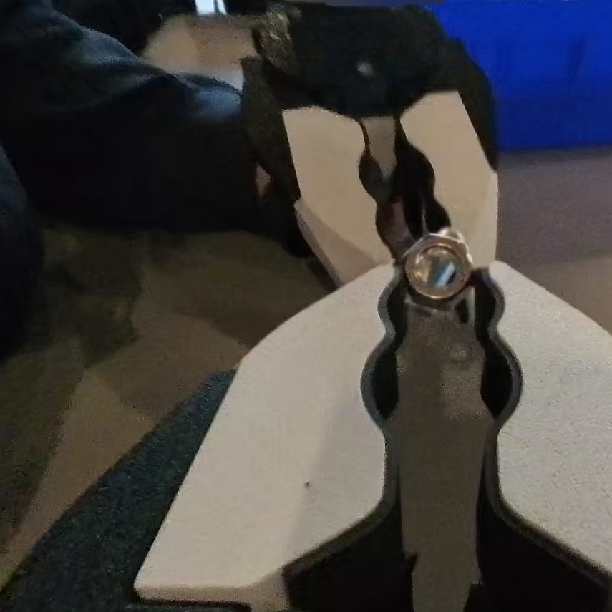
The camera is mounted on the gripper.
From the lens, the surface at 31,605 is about 68 millimetres away.
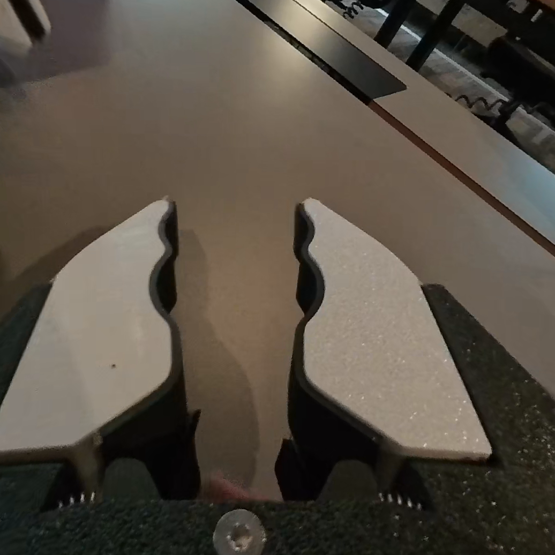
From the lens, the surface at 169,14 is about 355 millimetres away.
